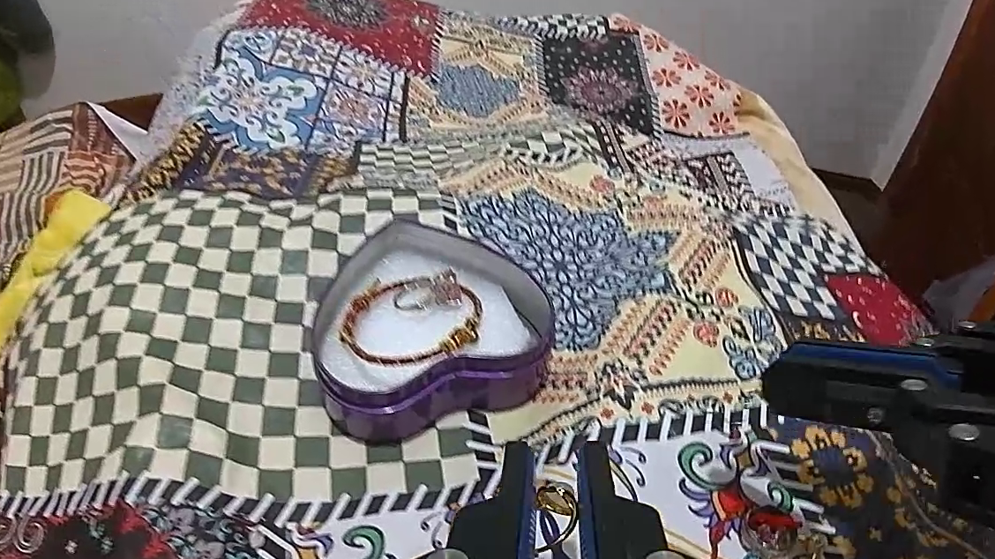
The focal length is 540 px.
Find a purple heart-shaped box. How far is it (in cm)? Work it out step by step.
Pixel: (458, 381)
Opposite edges: (312, 354), (540, 289)
Span in pixels = sqrt((540 - 312)^2 + (354 - 289)^2) = 237 px
Real span: about 9.9 cm
Distance from the camera = focal length * real span / span in pixels = 540 * 9.9 / 237 = 22.6 cm
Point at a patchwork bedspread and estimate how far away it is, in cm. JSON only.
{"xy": [163, 473], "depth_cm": 15.5}
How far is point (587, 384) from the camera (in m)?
0.224
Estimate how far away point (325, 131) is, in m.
0.427
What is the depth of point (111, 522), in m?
0.135
